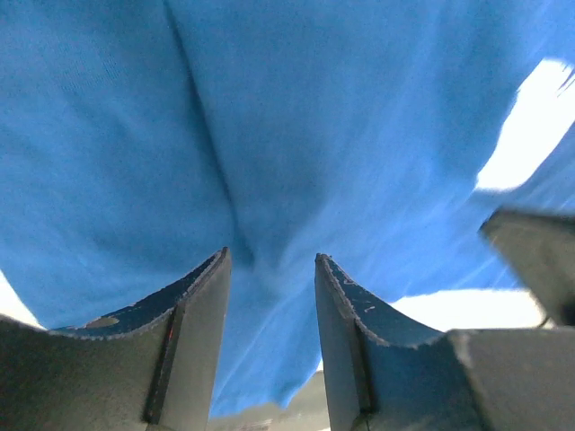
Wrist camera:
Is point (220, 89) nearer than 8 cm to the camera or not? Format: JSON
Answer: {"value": false}
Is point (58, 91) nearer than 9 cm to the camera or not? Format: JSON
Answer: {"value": false}
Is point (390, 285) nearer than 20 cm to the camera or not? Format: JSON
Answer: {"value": false}
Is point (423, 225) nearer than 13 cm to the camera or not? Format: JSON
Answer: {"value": false}
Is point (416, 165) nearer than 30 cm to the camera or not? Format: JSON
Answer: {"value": true}
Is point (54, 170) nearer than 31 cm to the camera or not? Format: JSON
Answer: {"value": true}
